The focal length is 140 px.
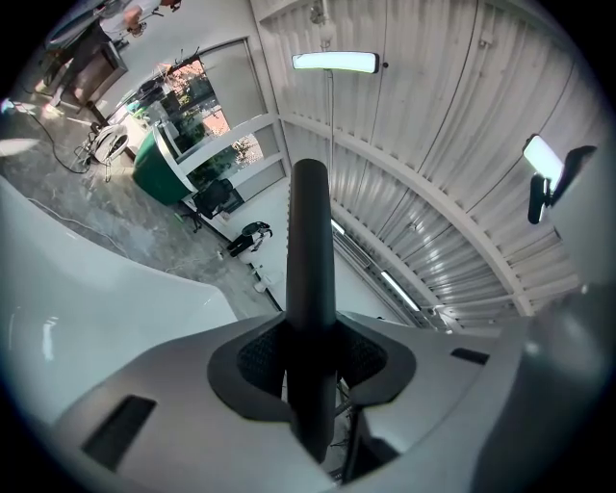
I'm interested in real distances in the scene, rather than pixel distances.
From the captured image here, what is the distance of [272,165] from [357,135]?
251.8cm

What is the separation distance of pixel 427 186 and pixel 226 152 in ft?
11.588

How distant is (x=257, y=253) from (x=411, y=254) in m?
4.253

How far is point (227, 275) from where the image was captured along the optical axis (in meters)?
2.662

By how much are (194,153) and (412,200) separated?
375.9 cm

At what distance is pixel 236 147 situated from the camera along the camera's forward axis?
260.1 cm

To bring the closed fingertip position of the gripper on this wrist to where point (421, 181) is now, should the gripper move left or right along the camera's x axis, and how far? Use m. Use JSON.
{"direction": "right", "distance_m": 1.260}

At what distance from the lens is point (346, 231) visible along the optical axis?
3.820 meters

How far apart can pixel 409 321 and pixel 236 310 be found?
4.099 metres

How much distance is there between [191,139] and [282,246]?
368.8cm

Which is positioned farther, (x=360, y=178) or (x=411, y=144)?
(x=360, y=178)

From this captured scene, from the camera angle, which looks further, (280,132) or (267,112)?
(280,132)

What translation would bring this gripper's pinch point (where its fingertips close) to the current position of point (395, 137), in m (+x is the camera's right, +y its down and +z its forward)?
(0.988, -1.251, 1.196)

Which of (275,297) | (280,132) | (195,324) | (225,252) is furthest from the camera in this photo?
(275,297)

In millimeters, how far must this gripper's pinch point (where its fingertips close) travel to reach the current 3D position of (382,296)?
4260

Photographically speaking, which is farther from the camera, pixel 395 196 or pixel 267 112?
pixel 267 112

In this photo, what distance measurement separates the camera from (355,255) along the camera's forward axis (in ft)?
12.519

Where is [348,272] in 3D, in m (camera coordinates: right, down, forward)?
(1.188, 0.895, 4.106)

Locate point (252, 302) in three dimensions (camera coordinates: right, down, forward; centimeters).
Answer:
(-118.2, 130.9, 284.2)

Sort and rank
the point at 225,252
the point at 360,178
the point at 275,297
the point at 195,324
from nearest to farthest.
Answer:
the point at 195,324 → the point at 360,178 → the point at 225,252 → the point at 275,297

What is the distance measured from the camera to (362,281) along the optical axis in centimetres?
395.3

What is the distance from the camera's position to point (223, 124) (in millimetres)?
2094

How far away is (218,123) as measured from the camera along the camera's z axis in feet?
6.629

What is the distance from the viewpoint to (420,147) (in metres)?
1.158

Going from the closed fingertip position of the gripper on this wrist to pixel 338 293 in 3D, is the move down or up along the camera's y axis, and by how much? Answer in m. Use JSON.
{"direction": "down", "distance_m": 1.408}

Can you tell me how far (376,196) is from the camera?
2.235 metres

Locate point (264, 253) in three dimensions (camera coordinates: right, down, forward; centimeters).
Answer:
(-144.1, 40.2, 462.3)
